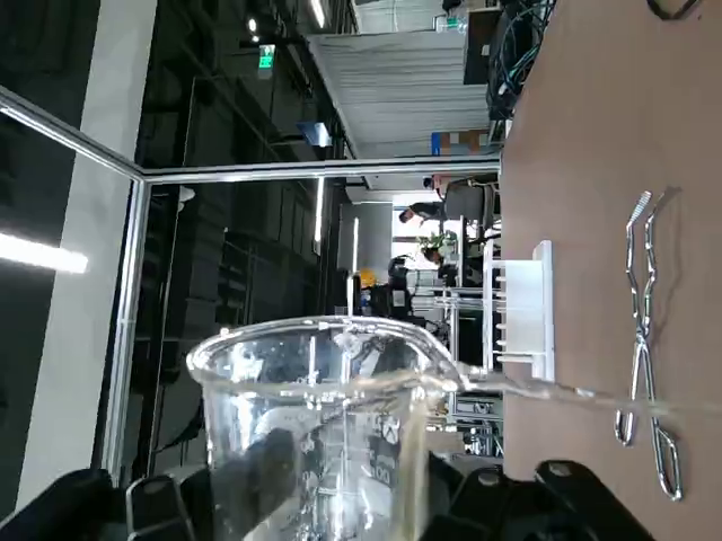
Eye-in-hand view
Which is the closer of the two, point column 269, row 515 or point column 645, row 512? Answer in a sentence.
Measured from the camera, the closer of point column 269, row 515 and point column 645, row 512 is point column 269, row 515.

Could you tell me how far apart point column 609, row 62 and point column 628, row 282 really are? Answer in a sentence.
The Euclidean distance from point column 609, row 62 to point column 628, row 282 measures 23.5 centimetres.

Is the separation between point column 279, row 493 and the camera under 3.7 centimetres? Yes or no?
no

Depth check: is point column 609, row 62 in front of point column 61, row 382 from the camera's point of view? Yes or no?
yes

How far off is point column 269, row 515 from point column 190, row 525? Answer in a sentence.
Measured in 3D, the distance from point column 190, row 525 to point column 269, row 515 is 1.8 centimetres.

What's the depth of point column 628, row 282 in this frame? Answer in a sentence.
Seen from the camera, point column 628, row 282 lies at a depth of 40.2 centimetres.

4.5 centimetres — is point column 190, row 525 closer than that to the camera? Yes or no?
no

